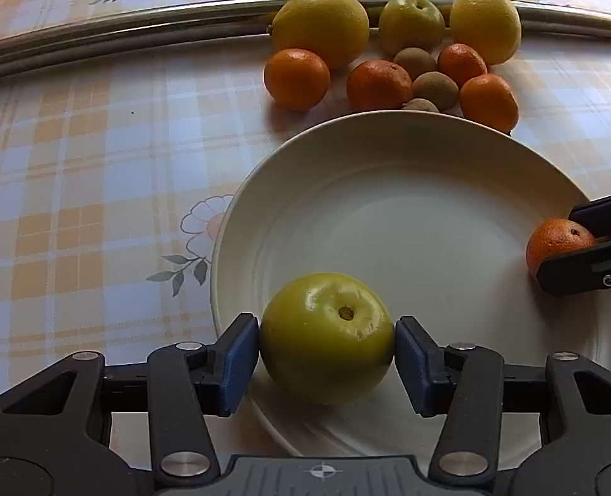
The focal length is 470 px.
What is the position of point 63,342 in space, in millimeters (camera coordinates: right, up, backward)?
(-106, -42, -185)

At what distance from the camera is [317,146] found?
8.94 inches

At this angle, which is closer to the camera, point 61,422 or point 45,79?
point 61,422

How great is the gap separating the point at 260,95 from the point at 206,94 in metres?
0.03

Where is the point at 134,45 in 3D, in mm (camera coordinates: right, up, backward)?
(-119, 137, -288)

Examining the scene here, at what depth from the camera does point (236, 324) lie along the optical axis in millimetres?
135

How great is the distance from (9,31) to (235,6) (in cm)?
20.8

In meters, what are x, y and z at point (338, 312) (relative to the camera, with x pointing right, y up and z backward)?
(0.010, -0.020, -0.144)

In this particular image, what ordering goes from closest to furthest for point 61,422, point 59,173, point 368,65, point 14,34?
point 61,422
point 59,173
point 368,65
point 14,34

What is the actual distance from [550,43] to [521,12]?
0.04 m

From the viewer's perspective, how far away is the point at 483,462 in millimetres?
62

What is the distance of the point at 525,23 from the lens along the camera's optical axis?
34.8 centimetres

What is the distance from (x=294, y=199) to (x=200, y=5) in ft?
0.56

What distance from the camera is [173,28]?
0.29m

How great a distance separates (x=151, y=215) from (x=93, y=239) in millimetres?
32

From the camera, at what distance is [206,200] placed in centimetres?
23.3

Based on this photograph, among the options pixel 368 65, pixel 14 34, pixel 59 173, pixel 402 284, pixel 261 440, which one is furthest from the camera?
pixel 14 34

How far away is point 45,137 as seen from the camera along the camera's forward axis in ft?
0.81

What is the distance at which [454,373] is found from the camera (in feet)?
0.34

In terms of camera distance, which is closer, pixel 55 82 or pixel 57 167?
pixel 57 167

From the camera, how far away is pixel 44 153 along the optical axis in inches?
9.53

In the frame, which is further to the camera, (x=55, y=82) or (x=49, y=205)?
(x=55, y=82)
